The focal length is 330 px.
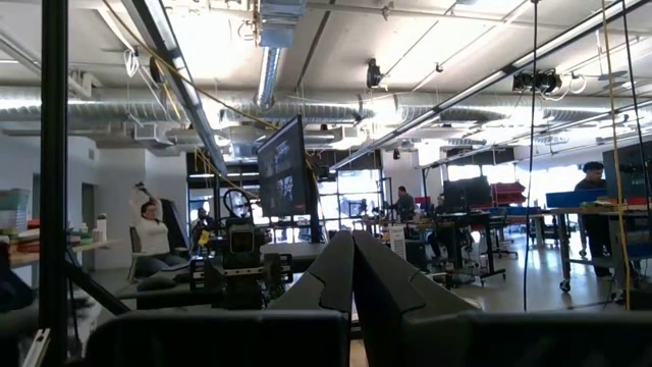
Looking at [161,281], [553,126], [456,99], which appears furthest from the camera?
[553,126]

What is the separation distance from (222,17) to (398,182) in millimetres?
3669

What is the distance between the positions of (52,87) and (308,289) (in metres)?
0.811

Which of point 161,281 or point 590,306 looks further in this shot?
point 590,306

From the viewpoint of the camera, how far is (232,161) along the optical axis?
508.2 centimetres

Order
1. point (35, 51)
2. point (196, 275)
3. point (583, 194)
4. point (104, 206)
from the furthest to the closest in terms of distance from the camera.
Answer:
point (104, 206)
point (583, 194)
point (35, 51)
point (196, 275)

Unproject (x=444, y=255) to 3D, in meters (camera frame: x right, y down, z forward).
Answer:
(1.787, 1.023, 4.826)

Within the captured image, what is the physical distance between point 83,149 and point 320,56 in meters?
3.675

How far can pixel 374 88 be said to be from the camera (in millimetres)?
4637

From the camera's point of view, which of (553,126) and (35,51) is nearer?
(35,51)

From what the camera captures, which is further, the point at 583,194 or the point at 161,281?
the point at 583,194

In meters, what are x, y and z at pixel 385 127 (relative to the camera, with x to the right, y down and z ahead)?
(1.025, -0.932, 5.383)

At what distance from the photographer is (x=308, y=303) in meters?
0.061

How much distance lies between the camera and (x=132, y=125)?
4632mm

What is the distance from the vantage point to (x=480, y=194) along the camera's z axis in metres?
4.227

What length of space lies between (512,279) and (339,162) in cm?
280.4

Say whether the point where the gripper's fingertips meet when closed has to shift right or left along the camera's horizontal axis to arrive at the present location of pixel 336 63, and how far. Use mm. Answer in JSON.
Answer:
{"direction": "right", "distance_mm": 159}

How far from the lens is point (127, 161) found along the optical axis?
4.939 m

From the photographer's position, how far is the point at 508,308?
3.349 metres

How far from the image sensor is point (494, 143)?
17.994ft

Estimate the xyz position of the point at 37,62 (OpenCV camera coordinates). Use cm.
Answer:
(-273.9, -117.8, 315.1)

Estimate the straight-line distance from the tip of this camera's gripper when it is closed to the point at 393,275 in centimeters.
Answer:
3.7

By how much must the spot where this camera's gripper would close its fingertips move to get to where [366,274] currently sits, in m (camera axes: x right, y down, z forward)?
(0.000, 0.004, -0.026)

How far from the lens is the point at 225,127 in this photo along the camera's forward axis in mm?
4821

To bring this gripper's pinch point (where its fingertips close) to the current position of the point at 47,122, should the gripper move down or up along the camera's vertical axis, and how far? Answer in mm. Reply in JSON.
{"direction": "up", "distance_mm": 140}

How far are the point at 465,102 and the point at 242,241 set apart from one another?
4.986 meters

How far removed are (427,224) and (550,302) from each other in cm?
167.6
